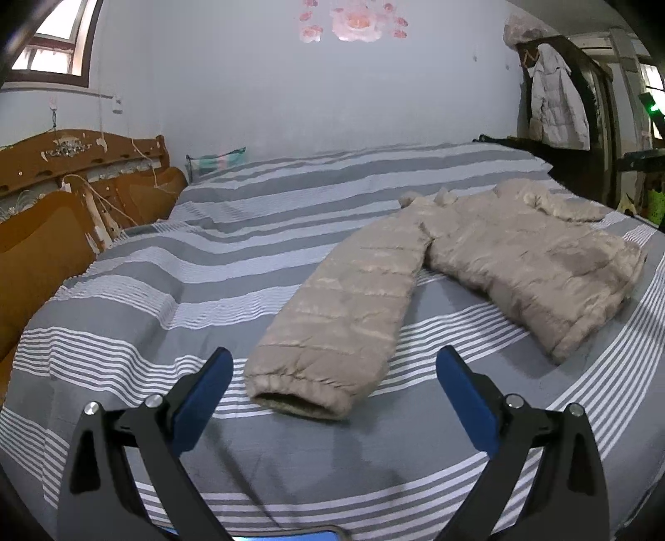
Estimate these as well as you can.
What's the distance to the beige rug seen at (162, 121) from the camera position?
Not in frame
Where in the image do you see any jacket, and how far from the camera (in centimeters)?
(499, 266), 26.1 centimetres
